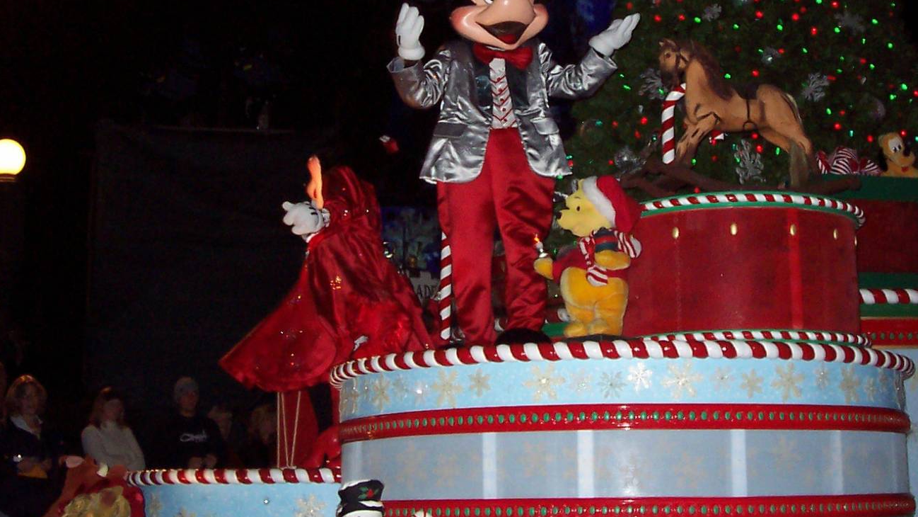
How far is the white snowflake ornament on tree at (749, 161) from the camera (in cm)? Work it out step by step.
Opposite edges: (746, 138), (751, 183)
True size ≈ 29.8 cm
Size in pixels = √((751 - 746)² + (183 - 138)²) = 45 px
Focal length ≈ 1370 px
Distance = focal length × true size / size in pixels = 1370 × 29.8 / 45 = 907.2 cm
